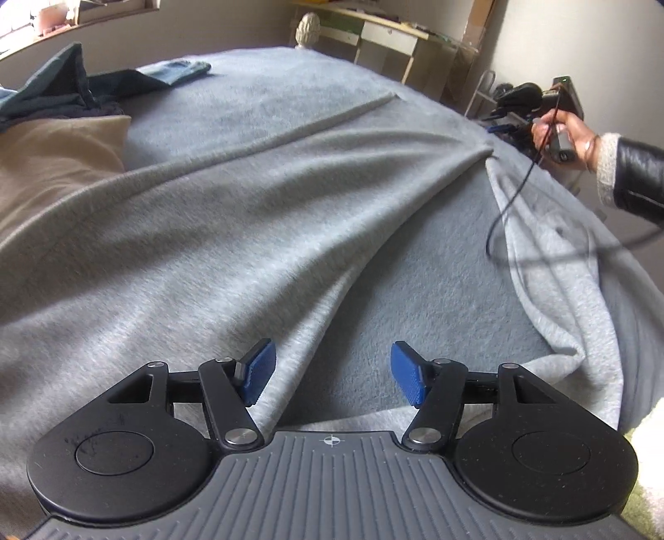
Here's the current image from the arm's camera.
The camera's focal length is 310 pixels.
Along the viewing direction, how far away is point x=345, y=427, in millimetres?
Answer: About 163mm
Checking: how far is point x=154, y=59 from my camera right now, in millimetres?
Answer: About 979mm
Which object lies further away from the lens, point x=346, y=128 or point x=440, y=273?
Answer: Point x=346, y=128
